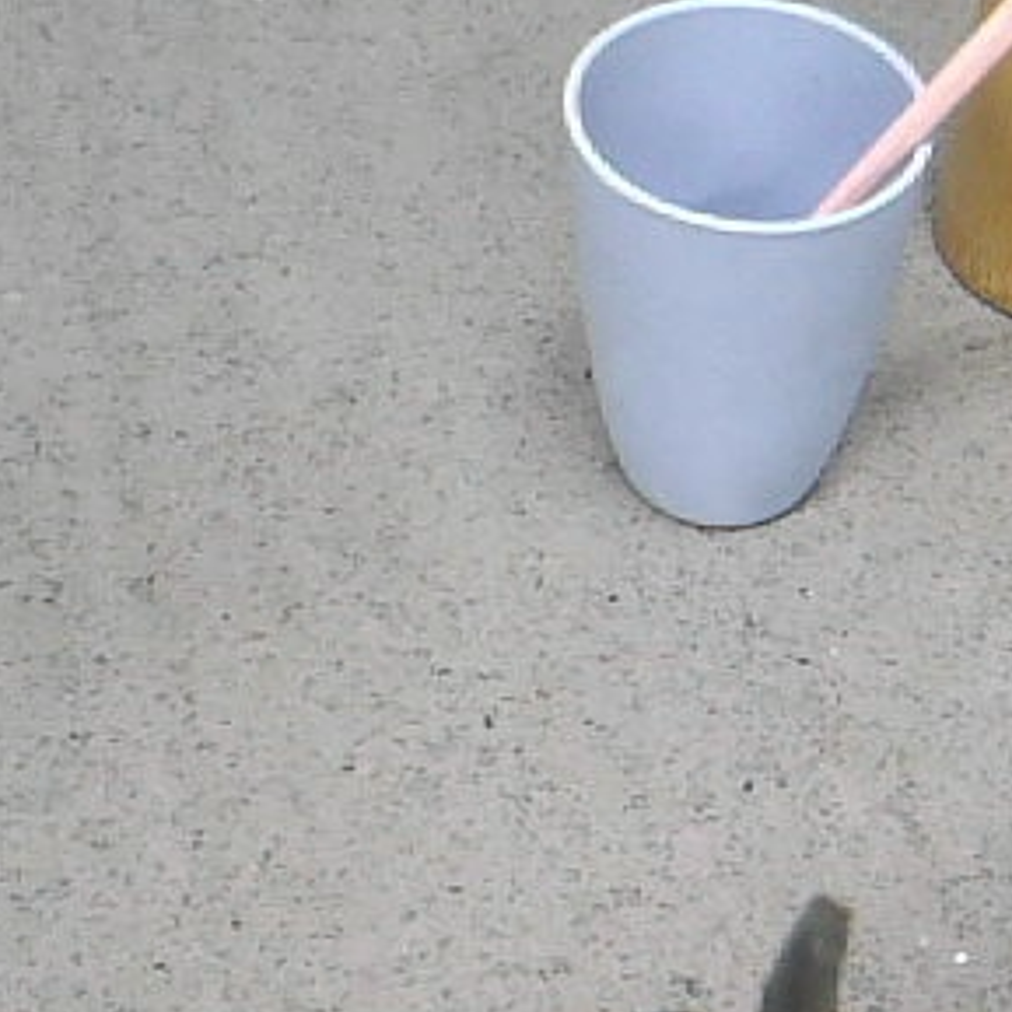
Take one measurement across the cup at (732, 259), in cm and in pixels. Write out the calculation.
Real size ≈ 6.9 cm
Opposite edges: (583, 273), (904, 244)
Size in pixels = √((904 − 583)² + (273 − 244)²) = 322 px
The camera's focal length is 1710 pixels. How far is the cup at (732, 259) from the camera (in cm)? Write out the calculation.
Distance = focal length × real size / size in pixels = 1710 × 6.9 / 322 = 36.6 cm
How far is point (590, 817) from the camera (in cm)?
38.6
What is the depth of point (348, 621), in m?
0.411
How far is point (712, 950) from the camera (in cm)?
37.1
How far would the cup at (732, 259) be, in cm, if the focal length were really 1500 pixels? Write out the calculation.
Distance = focal length × real size / size in pixels = 1500 × 6.9 / 322 = 32.1 cm
